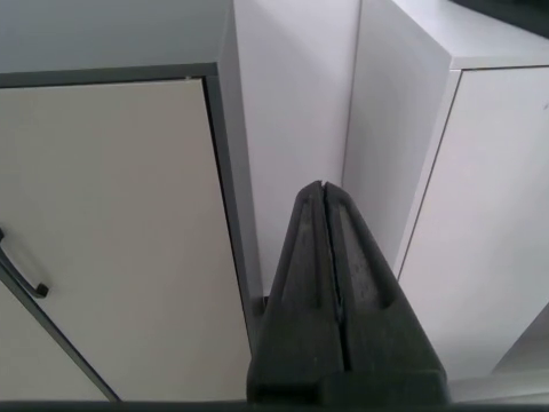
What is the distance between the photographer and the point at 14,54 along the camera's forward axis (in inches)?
10.88

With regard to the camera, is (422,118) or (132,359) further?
(132,359)

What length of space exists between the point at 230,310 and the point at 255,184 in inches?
10.40

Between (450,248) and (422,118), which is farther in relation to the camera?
(450,248)

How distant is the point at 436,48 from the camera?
0.28 metres

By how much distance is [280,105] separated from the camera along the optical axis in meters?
0.56

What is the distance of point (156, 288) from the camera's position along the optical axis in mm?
418

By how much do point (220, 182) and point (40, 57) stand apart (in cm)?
15.7

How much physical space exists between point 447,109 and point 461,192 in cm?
9.8

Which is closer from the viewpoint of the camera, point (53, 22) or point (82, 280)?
point (53, 22)

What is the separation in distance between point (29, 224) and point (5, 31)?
0.529 ft

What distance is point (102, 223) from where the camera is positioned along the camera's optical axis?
34.9 cm

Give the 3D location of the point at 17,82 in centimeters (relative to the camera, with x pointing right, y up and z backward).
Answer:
(-17.3, 8.3, -26.0)

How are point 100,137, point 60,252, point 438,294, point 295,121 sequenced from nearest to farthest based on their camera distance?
point 100,137
point 60,252
point 438,294
point 295,121

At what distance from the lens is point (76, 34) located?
0.30 meters

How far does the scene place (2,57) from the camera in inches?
10.70

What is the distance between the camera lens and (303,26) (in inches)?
19.29

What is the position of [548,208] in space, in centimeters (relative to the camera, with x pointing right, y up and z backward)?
(28.3, -0.3, -36.9)

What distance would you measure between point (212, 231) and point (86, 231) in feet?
0.38

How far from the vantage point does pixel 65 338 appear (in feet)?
1.56

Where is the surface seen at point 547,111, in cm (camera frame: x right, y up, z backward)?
(22.3, 7.7, -29.2)

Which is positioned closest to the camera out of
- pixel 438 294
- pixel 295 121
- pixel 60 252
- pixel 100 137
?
pixel 100 137

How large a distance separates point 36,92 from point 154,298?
0.817ft
